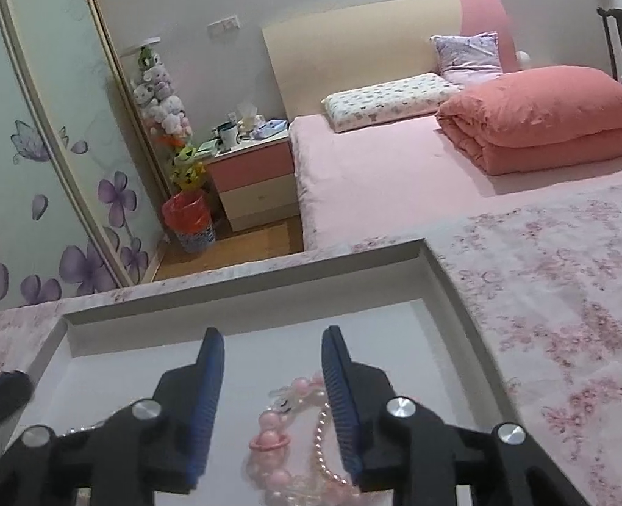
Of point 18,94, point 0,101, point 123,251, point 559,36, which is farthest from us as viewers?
point 559,36

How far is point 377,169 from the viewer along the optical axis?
1.25m

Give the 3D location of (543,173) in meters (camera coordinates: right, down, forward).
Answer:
(0.729, -0.240, 0.984)

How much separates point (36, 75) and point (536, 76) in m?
1.90

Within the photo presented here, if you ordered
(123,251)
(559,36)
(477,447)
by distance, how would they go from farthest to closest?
1. (559,36)
2. (123,251)
3. (477,447)

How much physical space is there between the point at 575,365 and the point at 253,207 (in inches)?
75.04

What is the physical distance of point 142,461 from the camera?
5.9cm

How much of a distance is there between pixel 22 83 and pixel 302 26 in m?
1.44

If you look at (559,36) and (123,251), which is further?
(559,36)

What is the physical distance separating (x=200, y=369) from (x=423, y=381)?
154 mm

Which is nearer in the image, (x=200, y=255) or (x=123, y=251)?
(x=123, y=251)

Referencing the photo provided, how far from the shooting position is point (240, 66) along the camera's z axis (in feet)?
6.30

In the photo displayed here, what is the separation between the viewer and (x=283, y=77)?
1905mm

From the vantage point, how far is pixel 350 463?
72 mm

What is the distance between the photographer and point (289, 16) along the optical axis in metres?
1.79

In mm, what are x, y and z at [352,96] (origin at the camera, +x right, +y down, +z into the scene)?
(221, -786, 1779)

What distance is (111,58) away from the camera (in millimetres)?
1746

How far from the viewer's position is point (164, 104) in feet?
5.90

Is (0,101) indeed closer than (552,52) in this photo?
Yes

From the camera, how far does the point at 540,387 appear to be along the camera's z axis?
0.582 feet

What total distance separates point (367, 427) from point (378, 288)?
20.3 cm

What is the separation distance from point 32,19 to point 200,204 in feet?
4.27

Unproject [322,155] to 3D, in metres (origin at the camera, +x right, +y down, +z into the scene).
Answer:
(0.051, -0.387, 1.469)
